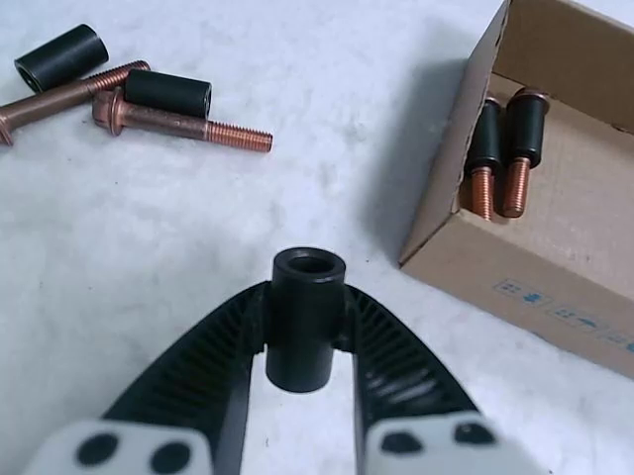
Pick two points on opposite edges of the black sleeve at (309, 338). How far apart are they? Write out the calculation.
Physical span ≈ 4.1 cm
Opposite edges: (309, 247), (309, 392)
Span in pixels = 392 − 247 = 145 px
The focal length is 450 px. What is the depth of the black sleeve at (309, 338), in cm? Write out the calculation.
Distance from the camera = focal length × physical span ÷ span in pixels = 450 × 4.1 ÷ 145 = 12.7 cm
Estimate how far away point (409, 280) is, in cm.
18.8
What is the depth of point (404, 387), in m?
0.090
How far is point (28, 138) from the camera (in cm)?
18.7
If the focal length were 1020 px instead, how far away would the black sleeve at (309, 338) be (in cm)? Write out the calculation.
Distance from the camera = focal length × physical span ÷ span in pixels = 1020 × 4.1 ÷ 145 = 28.8 cm
